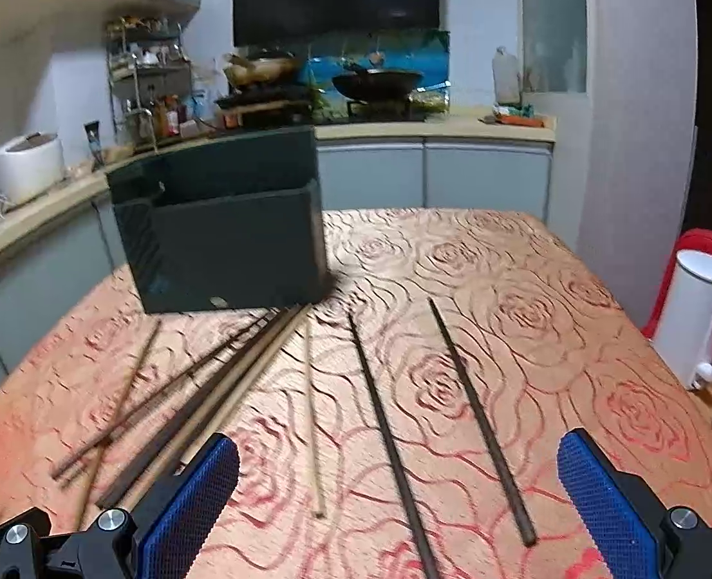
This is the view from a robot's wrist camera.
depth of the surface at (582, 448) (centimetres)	8.8
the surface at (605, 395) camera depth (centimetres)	23.6
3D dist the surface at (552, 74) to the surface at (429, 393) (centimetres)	120.1
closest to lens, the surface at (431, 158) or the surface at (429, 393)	surface at (429, 393)
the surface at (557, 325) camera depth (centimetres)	31.9
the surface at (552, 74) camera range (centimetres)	100.8
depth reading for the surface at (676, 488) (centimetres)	15.5
